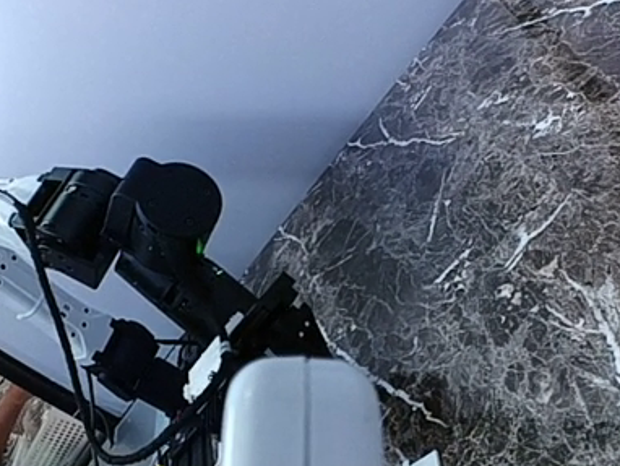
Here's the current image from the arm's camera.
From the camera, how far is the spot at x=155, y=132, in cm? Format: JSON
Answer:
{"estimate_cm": 79.6}
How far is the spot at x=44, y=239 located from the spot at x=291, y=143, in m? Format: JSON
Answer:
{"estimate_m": 0.493}
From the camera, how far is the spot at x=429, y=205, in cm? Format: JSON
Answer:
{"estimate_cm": 51.3}
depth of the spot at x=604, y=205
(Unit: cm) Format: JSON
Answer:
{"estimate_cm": 32.4}
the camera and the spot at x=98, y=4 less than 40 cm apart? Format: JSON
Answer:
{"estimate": false}
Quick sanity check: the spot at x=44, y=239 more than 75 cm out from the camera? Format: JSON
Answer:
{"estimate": false}
